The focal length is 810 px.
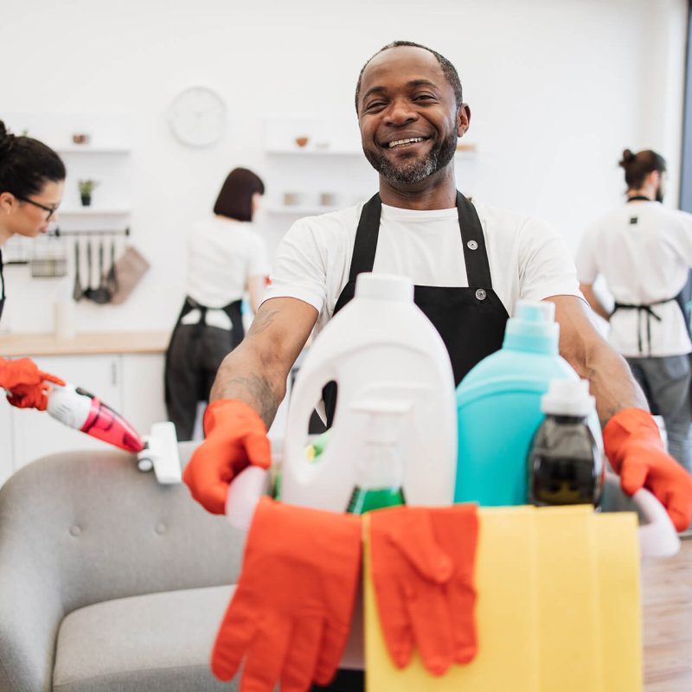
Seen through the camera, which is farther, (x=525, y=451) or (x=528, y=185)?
(x=528, y=185)

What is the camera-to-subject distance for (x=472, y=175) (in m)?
4.85

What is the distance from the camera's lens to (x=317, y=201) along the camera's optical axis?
462 cm

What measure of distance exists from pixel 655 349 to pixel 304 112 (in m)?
2.41

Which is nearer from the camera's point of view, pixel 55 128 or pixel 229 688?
pixel 229 688

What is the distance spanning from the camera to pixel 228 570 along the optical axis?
2.17 metres

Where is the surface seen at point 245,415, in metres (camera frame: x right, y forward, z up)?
(-0.11, 0.90, -0.08)

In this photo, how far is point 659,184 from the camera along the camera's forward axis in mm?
3293

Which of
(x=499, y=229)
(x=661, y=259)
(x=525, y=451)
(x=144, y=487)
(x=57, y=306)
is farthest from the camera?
(x=57, y=306)

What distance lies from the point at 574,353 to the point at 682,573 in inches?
86.4

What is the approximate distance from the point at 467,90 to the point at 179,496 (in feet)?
11.4

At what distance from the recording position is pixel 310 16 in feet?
14.9

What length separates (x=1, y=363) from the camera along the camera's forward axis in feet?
6.24

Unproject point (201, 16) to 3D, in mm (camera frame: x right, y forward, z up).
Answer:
(-792, 4426, 1809)

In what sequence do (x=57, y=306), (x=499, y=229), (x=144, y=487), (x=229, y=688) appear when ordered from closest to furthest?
(x=499, y=229), (x=229, y=688), (x=144, y=487), (x=57, y=306)

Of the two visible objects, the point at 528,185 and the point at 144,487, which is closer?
the point at 144,487

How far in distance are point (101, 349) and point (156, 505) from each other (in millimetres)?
1812

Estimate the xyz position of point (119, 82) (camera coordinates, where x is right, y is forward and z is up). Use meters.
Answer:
(-1.23, 4.39, 1.44)

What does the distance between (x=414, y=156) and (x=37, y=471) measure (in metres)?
1.31

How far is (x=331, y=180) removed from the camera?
15.4 ft

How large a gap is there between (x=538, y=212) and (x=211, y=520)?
3.43 m

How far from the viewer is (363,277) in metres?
0.77

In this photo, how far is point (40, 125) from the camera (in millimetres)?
4289
